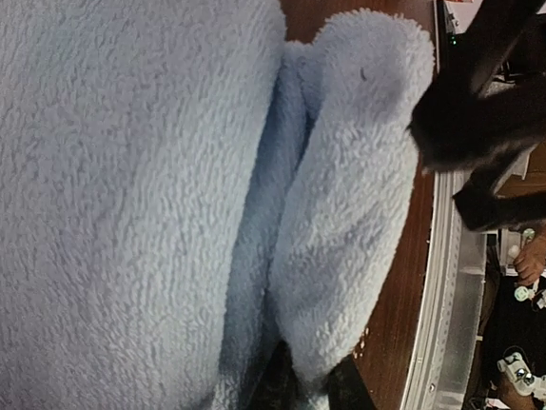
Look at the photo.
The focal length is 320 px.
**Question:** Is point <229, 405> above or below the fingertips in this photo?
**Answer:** below

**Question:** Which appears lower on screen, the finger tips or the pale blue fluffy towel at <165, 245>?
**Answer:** the finger tips

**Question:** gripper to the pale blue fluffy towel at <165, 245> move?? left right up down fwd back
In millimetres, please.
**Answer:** left 29 millimetres; up 53 millimetres; back 15 millimetres

